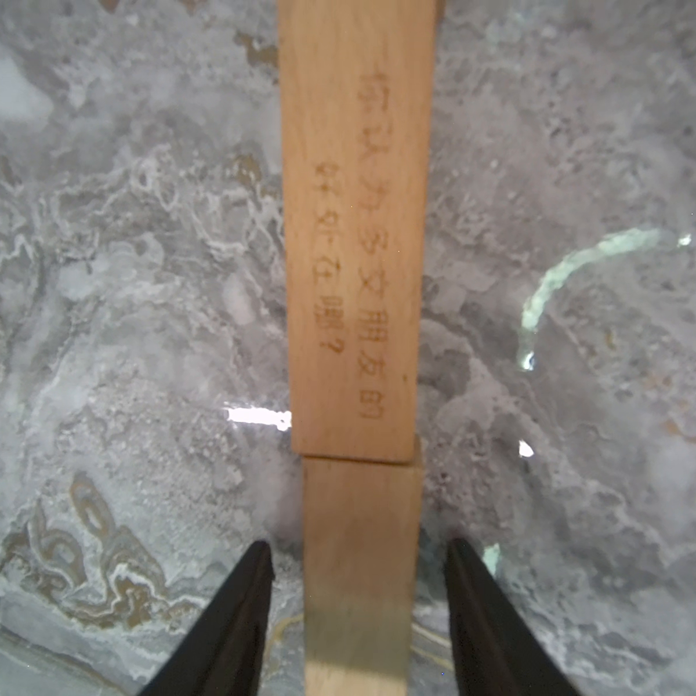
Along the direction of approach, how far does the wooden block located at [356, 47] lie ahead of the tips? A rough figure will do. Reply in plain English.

In the pointing direction, the distance still to close between the jaws and the wooden block located at [356, 47] is 10 millimeters.

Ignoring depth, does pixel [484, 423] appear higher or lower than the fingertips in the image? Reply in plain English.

In the image, pixel [484, 423] appears higher than the fingertips.

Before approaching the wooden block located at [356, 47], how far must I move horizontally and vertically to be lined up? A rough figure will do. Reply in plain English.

To point right at the wooden block located at [356, 47], I need to shift 0 millimeters left and 99 millimeters up.

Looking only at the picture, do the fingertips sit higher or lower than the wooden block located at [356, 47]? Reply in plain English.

The fingertips are lower in the picture.

